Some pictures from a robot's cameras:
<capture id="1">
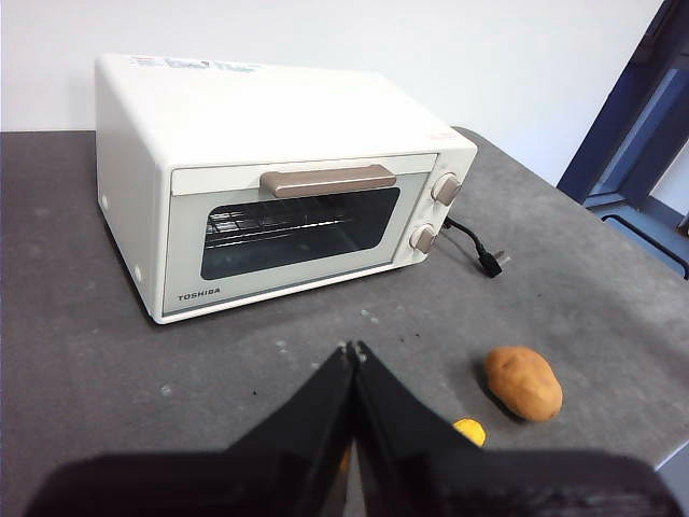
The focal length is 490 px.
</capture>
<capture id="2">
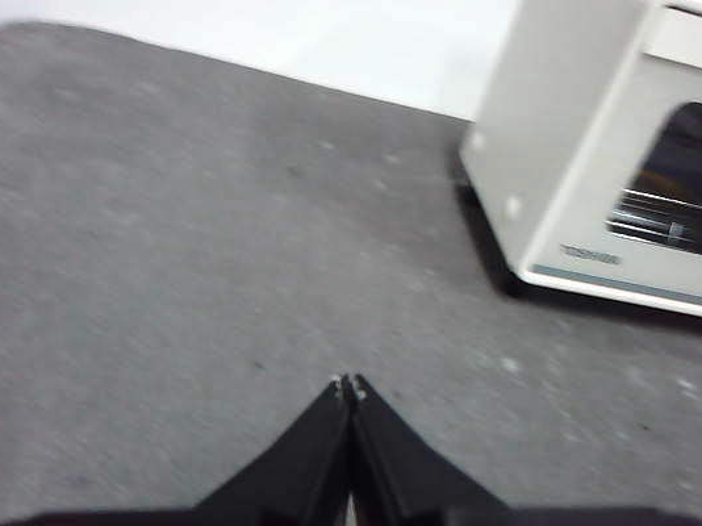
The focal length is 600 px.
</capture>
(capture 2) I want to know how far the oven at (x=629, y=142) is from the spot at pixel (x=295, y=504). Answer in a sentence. The Euclidean distance from the oven at (x=629, y=142) to the spot at pixel (x=295, y=504) measures 0.33 m.
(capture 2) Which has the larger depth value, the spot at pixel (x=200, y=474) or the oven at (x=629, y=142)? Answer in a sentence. Between the spot at pixel (x=200, y=474) and the oven at (x=629, y=142), the one lying at greater depth is the oven at (x=629, y=142).
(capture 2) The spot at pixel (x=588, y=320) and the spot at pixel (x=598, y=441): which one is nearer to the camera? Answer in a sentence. Between the spot at pixel (x=598, y=441) and the spot at pixel (x=588, y=320), the nearer to the camera turns out to be the spot at pixel (x=598, y=441).
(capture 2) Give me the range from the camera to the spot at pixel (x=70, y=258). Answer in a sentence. From the lens, the spot at pixel (x=70, y=258) is about 0.34 m away.
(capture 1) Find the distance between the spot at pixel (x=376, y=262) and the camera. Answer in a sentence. The distance from the camera to the spot at pixel (x=376, y=262) comes out to 0.63 m.
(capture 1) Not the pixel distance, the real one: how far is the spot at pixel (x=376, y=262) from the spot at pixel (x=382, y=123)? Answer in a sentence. As the crow flies, the spot at pixel (x=376, y=262) to the spot at pixel (x=382, y=123) is 0.18 m.
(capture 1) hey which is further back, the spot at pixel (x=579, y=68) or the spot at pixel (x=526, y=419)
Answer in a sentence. Between the spot at pixel (x=579, y=68) and the spot at pixel (x=526, y=419), the object deeper in the scene is the spot at pixel (x=579, y=68).
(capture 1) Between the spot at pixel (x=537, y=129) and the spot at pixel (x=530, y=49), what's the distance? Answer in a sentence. Going straight from the spot at pixel (x=537, y=129) to the spot at pixel (x=530, y=49) covers 0.34 m.
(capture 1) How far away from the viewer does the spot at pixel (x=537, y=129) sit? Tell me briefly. The spot at pixel (x=537, y=129) sits 1.54 m from the camera.
